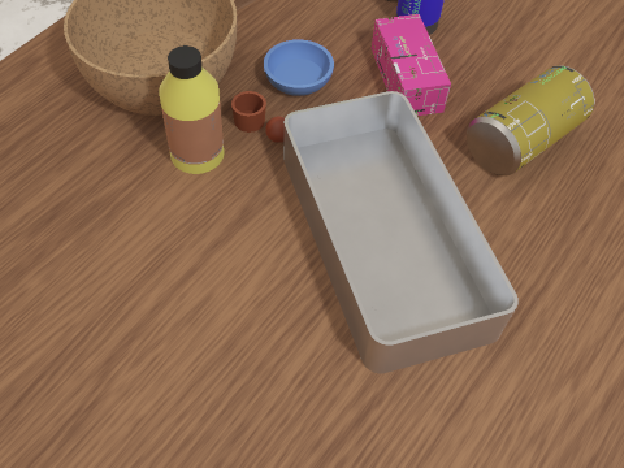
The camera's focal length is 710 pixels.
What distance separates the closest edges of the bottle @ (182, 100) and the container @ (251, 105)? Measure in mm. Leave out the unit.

24

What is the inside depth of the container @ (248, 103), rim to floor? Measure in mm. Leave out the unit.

24

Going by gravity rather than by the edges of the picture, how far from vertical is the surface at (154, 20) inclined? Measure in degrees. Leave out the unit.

29

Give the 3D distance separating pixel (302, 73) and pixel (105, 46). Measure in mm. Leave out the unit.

229

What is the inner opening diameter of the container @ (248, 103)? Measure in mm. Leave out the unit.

30

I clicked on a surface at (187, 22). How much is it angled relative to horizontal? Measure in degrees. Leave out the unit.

61

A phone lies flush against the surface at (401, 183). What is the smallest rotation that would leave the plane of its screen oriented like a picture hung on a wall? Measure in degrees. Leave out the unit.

90

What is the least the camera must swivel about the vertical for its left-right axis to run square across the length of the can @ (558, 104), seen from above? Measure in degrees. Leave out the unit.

46

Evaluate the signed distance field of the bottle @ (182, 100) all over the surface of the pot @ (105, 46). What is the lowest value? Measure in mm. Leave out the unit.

12

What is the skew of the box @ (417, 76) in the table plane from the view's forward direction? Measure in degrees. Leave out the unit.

16

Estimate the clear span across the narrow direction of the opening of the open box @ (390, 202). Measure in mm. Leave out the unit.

121

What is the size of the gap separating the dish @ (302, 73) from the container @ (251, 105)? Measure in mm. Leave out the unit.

27

